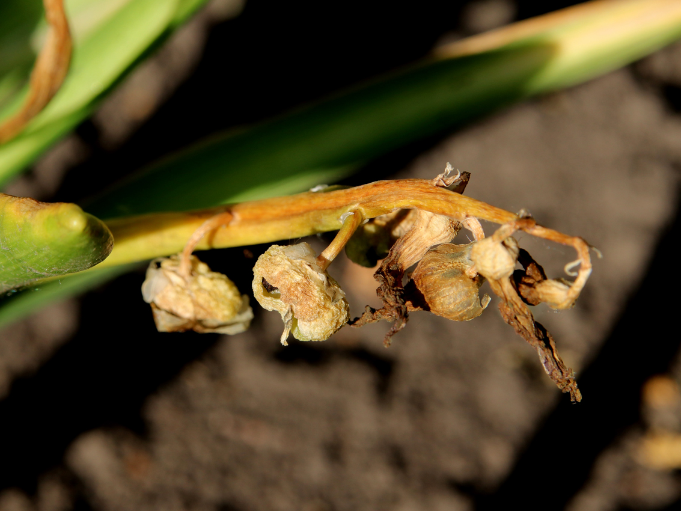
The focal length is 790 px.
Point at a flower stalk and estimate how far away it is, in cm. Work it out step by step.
Pixel: (314, 220)
Edge pixels: (109, 226), (583, 240)
Apparent span = √((583 − 109)² + (240 − 226)²) = 474 px
Real span ≈ 6.3 cm
Distance = focal length × real span ÷ apparent span = 790 × 6.3 ÷ 474 = 10.5 cm
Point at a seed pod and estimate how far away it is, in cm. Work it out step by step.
Pixel: (194, 299)
Edge pixels: (144, 281), (251, 319)
Apparent span = √((251 − 144)² + (319 − 281)²) = 114 px
Real span ≈ 1.6 cm
Distance = focal length × real span ÷ apparent span = 790 × 1.6 ÷ 114 = 11.1 cm
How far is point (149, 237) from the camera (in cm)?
10.9
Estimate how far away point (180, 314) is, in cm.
10.9
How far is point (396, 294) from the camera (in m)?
0.102
